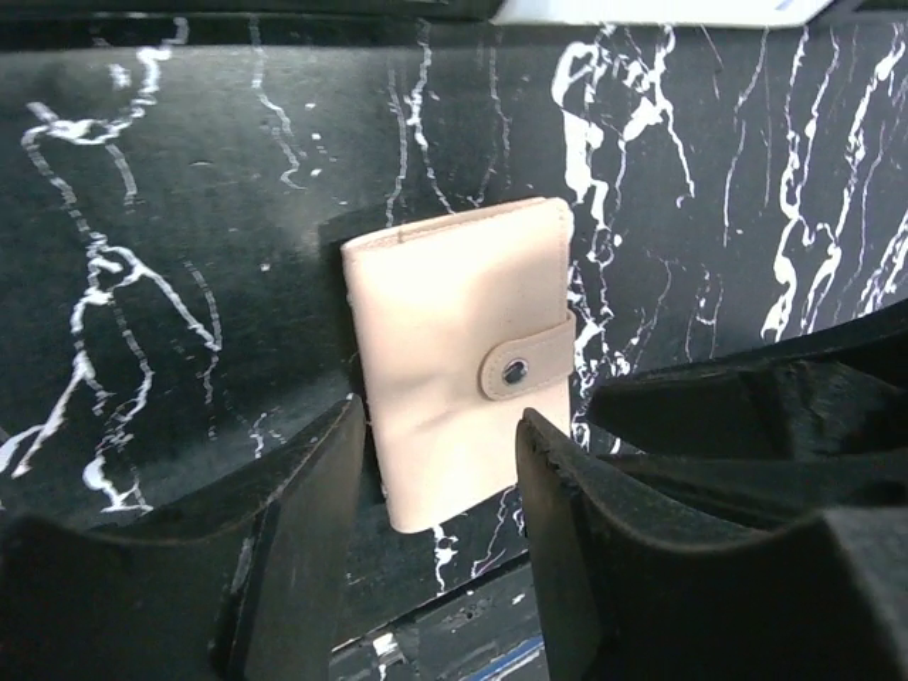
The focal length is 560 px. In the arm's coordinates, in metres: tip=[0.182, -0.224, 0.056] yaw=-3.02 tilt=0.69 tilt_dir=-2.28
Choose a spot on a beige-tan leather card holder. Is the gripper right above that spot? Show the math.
Beige-tan leather card holder: at (464, 322)
Going straight down, the gripper lands at: (399, 380)
Gap right in the image ≈ 0.022 m
Gap up in the image ≈ 0.014 m
Image right, in the arm's axes = (cos(yaw), sin(yaw)) = (cos(-3.02), sin(-3.02)) = (-0.993, -0.121)
Image up, in the arm's axes = (-sin(yaw), cos(yaw)) = (0.121, -0.993)
Move = gap right × image right + gap up × image up = 0.022 × (-0.993, -0.121) + 0.014 × (0.121, -0.993) = (-0.020, -0.017) m
Target = tip + move = (0.182, -0.224) + (-0.020, -0.017) = (0.162, -0.241) m
Distance to move = √((-0.020)² + (-0.017)²) = 0.026 m
Lined up (within 0.02 m)? 0.026 ≥ 0.02, so no
